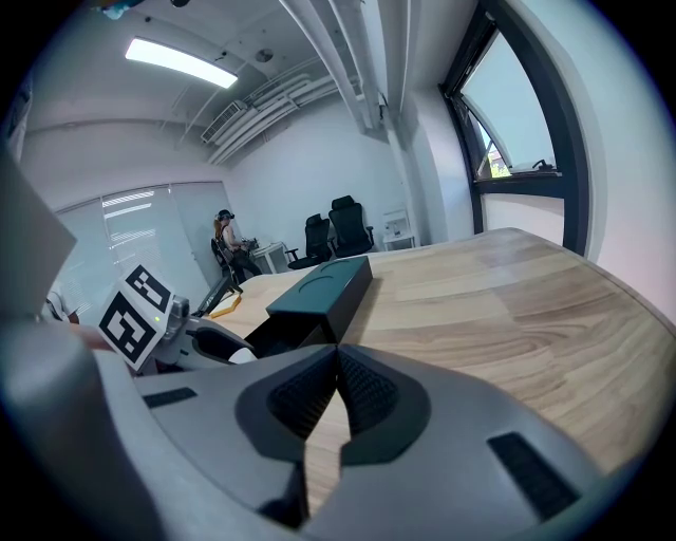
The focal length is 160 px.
From where this photo was taken, how far away is the box? Answer: The depth at the box is 0.3 meters.
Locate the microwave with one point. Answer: I don't see the microwave anywhere in the frame.
How far are the surface at [261, 262] and the surface at [329, 255] from each other? Answer: The surface at [261, 262] and the surface at [329, 255] sit about 1.7 meters from each other.
Depth order question: does the surface at [407, 200] come after the surface at [475, 208] going away from the camera? (Y/N) Answer: Y
